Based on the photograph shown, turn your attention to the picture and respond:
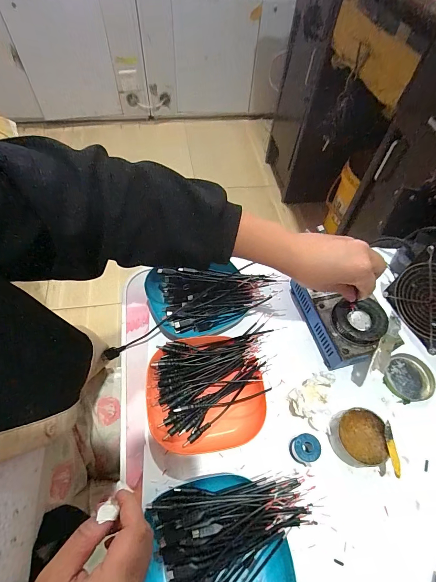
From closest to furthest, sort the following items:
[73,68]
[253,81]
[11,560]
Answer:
1. [11,560]
2. [73,68]
3. [253,81]

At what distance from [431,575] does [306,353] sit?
26.0 cm

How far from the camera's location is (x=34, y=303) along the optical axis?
29.5cm

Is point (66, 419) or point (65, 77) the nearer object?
point (66, 419)

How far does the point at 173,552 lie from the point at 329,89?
125.1 centimetres

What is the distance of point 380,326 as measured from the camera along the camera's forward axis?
15.03 inches

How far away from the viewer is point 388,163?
2.510 ft

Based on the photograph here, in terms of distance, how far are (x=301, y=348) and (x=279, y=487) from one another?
0.186 m

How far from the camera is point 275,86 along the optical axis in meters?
1.754

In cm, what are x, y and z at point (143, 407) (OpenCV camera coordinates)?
(-9.2, 14.7, 36.1)

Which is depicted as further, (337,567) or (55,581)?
(337,567)

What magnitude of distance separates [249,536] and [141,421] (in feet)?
0.545

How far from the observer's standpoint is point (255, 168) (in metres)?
1.621

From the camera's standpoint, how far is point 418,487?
329 millimetres

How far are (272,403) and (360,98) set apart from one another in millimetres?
919

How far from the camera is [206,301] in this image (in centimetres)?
43.0

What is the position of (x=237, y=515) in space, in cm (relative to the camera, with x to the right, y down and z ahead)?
(2.0, 22.2, 27.6)

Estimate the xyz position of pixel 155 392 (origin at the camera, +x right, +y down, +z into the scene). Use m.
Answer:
(-0.077, 0.127, 0.359)

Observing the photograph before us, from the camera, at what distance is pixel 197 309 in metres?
0.425

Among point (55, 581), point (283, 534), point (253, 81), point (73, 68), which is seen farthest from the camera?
point (253, 81)

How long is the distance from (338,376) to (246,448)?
0.526 ft

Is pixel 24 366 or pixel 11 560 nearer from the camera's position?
pixel 11 560

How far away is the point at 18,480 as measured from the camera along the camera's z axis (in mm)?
232
